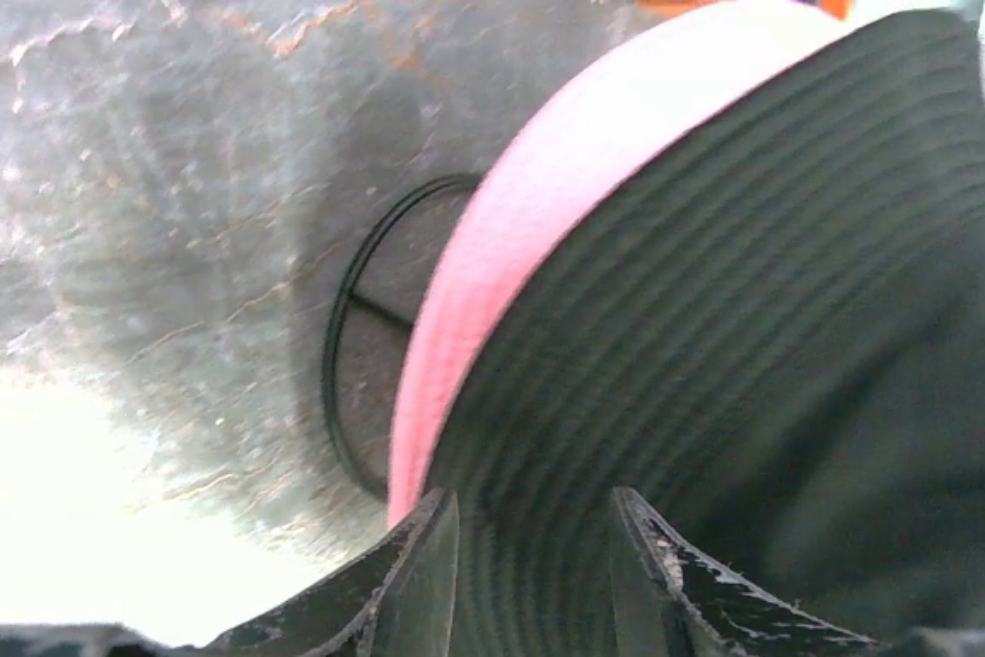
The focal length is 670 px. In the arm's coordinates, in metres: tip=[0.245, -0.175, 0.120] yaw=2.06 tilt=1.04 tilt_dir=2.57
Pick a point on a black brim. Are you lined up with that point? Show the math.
Black brim: at (714, 302)
Where the gripper would land if lowered vertically: (436, 460)
Error right in the picture ≈ 0.038 m
Error up in the picture ≈ 0.039 m
Picture right, in the arm's axes = (cos(yaw), sin(yaw)) = (cos(2.06), sin(2.06)) = (-0.470, 0.883)
Picture up, in the arm's axes = (-sin(yaw), cos(yaw)) = (-0.883, -0.470)
Move = error right × picture right + error up × picture up = 0.038 × (-0.470, 0.883) + 0.039 × (-0.883, -0.470) = (-0.052, 0.015) m
Goal = tip + move = (0.245, -0.175) + (-0.052, 0.015) = (0.193, -0.160) m
Distance to move = √((-0.052)² + 0.015²) = 0.054 m
Lined up (within 0.02 m)? 0.054 ≥ 0.02, so no
